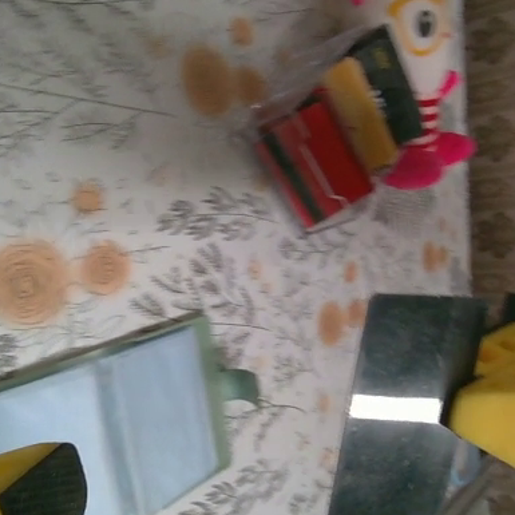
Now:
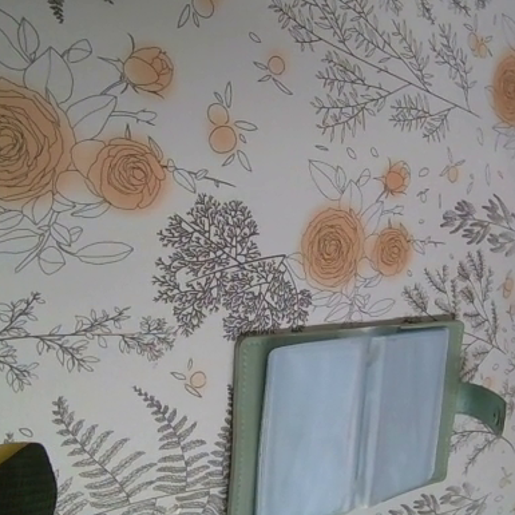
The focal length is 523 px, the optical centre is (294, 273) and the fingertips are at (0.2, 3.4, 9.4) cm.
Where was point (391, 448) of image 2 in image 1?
[156, 457]
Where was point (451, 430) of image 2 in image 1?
[225, 417]
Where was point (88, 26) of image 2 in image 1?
out of view
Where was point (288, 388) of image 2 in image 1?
[5, 440]
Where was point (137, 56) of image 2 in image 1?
out of view
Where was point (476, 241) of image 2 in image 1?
[205, 235]
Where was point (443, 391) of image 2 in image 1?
[204, 385]
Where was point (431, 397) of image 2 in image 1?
[190, 396]
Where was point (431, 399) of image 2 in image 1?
[191, 397]
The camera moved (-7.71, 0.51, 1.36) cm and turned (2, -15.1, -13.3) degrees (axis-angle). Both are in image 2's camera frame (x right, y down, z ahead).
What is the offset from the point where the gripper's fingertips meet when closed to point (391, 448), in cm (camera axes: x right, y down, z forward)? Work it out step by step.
Match in image 1: (156, 457)
Lens distortion: small
Corrected for the turn = (156, 457) rotated by (-2, 15.1, 13.3) degrees = (256, 449)
Disparity in x = 256 − 391 = -135 px
Pixels from centre = 256 − 294 = -38 px
Depth = (focal length × move right − pixels from centre × move ahead) ÷ disparity = (523 × (-7.71) − (-38) × 1.36) ÷ (-135) = (-4032.33 − (-51.68)) ÷ (-135) = -3980.65 ÷ (-135) = 29.5 cm
Right of the camera = (x − centre x) × depth ÷ focal length = (391 − 294) × 29.5 ÷ 523 = 5.5 cm
Down from the camera = (y − centre y) × depth ÷ focal length = (448 − 273) × 29.5 ÷ 523 = 9.9 cm
Offset = (right, down, depth) − fingertips = (5.5, 9.9, 29.5) − (0.2, 3.4, 9.4) = (5.3, 6.5, 20.1) cm
Would closing now pinch that exact spot? no
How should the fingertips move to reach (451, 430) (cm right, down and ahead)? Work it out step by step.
Match in image 1: (225, 417)
Lens distortion: small
Corrected for the turn = (225, 417) rotated by (-2, 15.1, 13.3) degrees = (329, 432)
Disparity in x = 329 − 451 = -122 px
Pixels from centre = 329 − 294 = 35 px
Depth = (focal length × move right − pixels from centre × move ahead) ÷ disparity = (523 × (-7.71) − 35 × 1.36) ÷ (-122) = (-4032.33 − 47.6) ÷ (-122) = -4079.93 ÷ (-122) = 33.4 cm
Right of the camera = (x − centre x) × depth ÷ focal length = (451 − 294) × 33.4 ÷ 523 = 10.0 cm
Down from the camera = (y − centre y) × depth ÷ focal length = (430 − 273) × 33.4 ÷ 523 = 10.0 cm
Offset = (right, down, depth) − fingertips = (10.0, 10.0, 33.4) − (0.2, 3.4, 9.4) = (9.8, 6.6, 24.0) cm
Would closing now pinch that exact spot? no
